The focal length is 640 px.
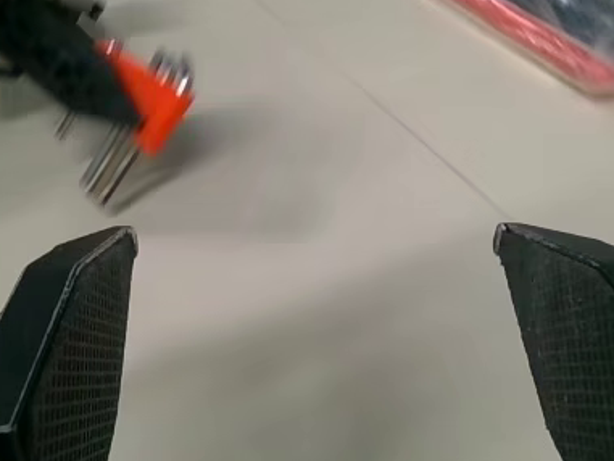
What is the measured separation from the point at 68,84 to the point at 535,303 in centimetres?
21.7

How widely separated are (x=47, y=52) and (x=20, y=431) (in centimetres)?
23.0

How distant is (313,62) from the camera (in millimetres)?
390

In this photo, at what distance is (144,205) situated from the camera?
278mm

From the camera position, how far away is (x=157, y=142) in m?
0.256

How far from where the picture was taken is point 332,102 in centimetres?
36.4

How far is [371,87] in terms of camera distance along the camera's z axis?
0.380 metres

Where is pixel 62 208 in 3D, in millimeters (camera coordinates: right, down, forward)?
(-106, -9, 267)

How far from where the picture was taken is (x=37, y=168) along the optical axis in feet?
0.919

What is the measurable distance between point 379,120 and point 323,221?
0.094 meters

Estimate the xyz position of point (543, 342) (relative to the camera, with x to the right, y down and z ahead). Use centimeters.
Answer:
(3.2, 1.5, 9.2)

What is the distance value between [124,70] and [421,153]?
0.164 m

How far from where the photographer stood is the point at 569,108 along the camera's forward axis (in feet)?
1.288

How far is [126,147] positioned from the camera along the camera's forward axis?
26.7 cm

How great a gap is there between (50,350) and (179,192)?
22.9 cm

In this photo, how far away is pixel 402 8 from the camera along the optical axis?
45.5 cm

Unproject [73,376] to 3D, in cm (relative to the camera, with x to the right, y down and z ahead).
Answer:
(-2.6, 1.6, 6.8)
